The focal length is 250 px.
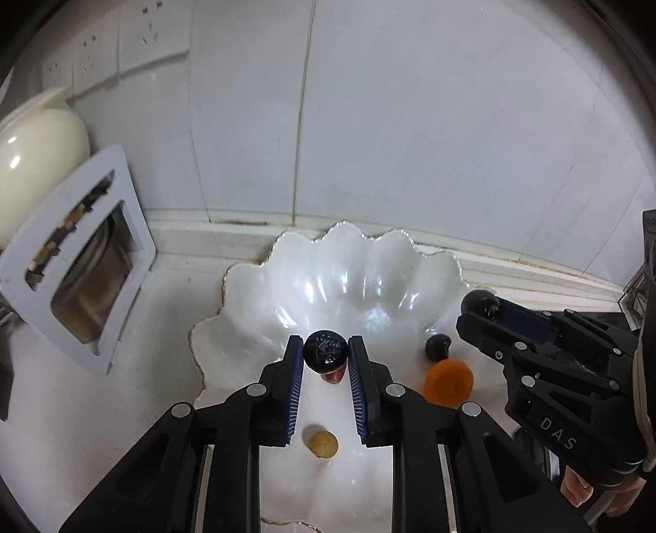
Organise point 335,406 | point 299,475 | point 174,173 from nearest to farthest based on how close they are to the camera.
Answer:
point 299,475
point 335,406
point 174,173

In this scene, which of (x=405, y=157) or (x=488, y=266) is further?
(x=488, y=266)

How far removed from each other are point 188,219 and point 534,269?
0.521 meters

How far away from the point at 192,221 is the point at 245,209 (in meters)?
0.074

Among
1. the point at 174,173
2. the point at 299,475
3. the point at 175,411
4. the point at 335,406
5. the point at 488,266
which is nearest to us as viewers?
the point at 175,411

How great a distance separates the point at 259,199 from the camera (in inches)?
10.24

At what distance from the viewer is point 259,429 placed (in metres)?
0.063

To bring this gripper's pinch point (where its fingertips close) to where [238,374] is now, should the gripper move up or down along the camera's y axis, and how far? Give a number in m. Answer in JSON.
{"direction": "down", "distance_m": 0.038}

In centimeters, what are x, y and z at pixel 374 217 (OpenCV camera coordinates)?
(5.6, -6.9, 27.5)

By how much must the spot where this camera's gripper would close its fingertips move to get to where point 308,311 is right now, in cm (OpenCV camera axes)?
(-1.5, -0.2, 11.4)

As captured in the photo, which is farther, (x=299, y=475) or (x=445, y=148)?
(x=445, y=148)

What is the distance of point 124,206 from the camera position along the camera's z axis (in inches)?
7.83

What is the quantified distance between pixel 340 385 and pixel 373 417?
157 millimetres

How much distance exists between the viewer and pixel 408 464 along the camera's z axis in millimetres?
43

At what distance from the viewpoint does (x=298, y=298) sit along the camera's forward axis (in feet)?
0.786

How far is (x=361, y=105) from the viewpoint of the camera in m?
0.181

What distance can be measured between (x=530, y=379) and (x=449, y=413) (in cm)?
5.0

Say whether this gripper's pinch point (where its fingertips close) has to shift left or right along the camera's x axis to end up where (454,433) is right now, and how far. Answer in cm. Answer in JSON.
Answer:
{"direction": "right", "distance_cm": 3.9}

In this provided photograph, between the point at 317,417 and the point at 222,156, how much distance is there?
0.261m

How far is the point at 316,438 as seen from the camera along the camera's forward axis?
162 mm

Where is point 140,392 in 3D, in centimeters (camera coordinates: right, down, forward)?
(-18.1, 11.1, 17.9)

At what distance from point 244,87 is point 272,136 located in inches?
2.20

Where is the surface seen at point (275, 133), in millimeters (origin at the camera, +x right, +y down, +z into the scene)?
(-46, -135, 203)

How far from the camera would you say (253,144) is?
0.693 ft

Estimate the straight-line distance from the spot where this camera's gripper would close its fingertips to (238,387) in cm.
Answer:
8.8

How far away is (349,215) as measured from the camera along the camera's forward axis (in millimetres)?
275

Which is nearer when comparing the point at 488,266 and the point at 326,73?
the point at 326,73
